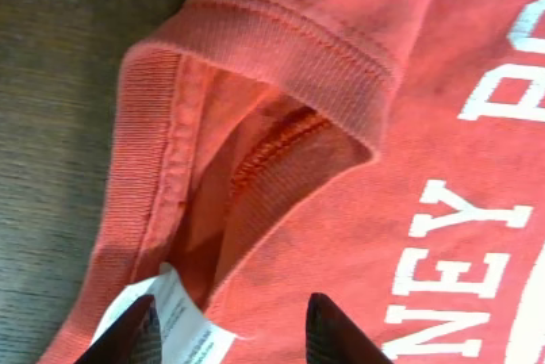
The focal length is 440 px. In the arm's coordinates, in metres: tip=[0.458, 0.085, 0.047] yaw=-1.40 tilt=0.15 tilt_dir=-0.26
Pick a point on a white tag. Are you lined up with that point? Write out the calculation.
White tag: pixel (198, 343)
Spot straight below the gripper: (224, 223)
Gap right in the image ≈ -0.009 m
Gap up in the image ≈ -0.034 m
Image right, in the arm's axes = (cos(yaw), sin(yaw)) = (cos(-1.40), sin(-1.40)) = (0.170, -0.985)
Image up, in the arm's axes = (-sin(yaw), cos(yaw)) = (0.985, 0.170)
Move = gap right × image right + gap up × image up = -0.009 × (0.170, -0.985) + (-0.034) × (0.985, 0.170) = (-0.035, 0.003) m
Target = tip + move = (0.458, 0.085) + (-0.035, 0.003) = (0.423, 0.088) m
Distance to move = √((-0.035)² + 0.003²) = 0.035 m
Lined up (within 0.02 m)? 0.035 ≥ 0.02, so no
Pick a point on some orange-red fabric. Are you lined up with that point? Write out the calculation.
Orange-red fabric: pixel (309, 66)
Spot straight below the gripper: (224, 223)
Gap right in the image ≈ 0.020 m
Gap up in the image ≈ 0.050 m
Image right, in the arm's axes = (cos(yaw), sin(yaw)) = (cos(-1.40), sin(-1.40)) = (0.170, -0.985)
Image up, in the arm's axes = (-sin(yaw), cos(yaw)) = (0.985, 0.170)
Move = gap right × image right + gap up × image up = 0.020 × (0.170, -0.985) + 0.050 × (0.985, 0.170) = (0.053, -0.011) m
Target = tip + move = (0.458, 0.085) + (0.053, -0.011) = (0.511, 0.074) m
Distance to move = √(0.053² + (-0.011)²) = 0.054 m
Lined up (within 0.02 m)? 0.054 ≥ 0.02, so no
